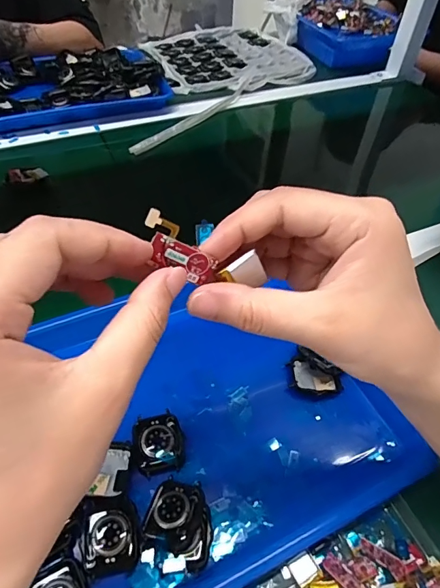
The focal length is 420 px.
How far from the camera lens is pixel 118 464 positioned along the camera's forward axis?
0.315 meters

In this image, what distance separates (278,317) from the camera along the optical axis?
0.560 feet

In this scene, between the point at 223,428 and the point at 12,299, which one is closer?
the point at 12,299

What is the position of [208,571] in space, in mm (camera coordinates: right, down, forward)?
(-8, 186, 279)

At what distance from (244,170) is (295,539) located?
7.071 ft

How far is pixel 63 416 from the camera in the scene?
4.85 inches

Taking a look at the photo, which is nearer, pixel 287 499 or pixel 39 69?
pixel 287 499

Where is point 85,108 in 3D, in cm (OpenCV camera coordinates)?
(-22.2, -30.6, 68.9)

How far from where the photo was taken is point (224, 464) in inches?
12.83

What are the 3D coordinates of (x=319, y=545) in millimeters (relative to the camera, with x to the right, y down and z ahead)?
(72, 182, 303)

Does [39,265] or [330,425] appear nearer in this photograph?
[39,265]

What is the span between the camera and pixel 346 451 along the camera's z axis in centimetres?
33.7

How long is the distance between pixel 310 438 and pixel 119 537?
16.2cm

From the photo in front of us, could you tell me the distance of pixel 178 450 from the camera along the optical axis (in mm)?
322

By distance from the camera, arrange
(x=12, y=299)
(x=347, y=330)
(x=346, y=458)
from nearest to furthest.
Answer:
(x=12, y=299) < (x=347, y=330) < (x=346, y=458)

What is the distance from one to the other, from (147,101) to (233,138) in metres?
1.503

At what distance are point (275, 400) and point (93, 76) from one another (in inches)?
26.30

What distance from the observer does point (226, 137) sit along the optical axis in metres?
2.143

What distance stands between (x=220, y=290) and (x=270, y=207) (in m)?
0.040

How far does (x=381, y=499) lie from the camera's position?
31.8cm

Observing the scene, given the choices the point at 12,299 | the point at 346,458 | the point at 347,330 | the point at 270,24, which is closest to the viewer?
the point at 12,299

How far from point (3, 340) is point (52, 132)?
67.0cm

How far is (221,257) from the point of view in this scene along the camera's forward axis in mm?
177
